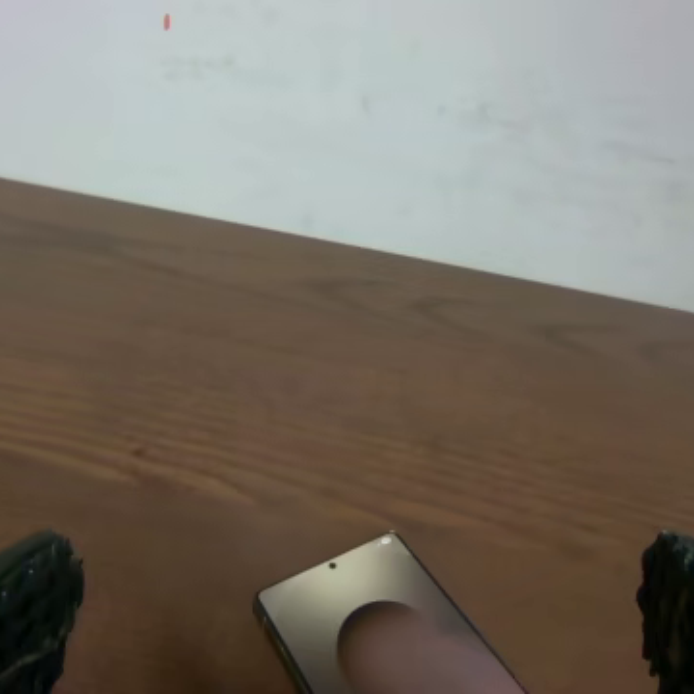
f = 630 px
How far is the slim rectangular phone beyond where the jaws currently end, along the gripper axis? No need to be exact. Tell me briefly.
About 11 cm, forward only.
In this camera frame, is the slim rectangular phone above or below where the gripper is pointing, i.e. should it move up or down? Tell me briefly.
Shift down.
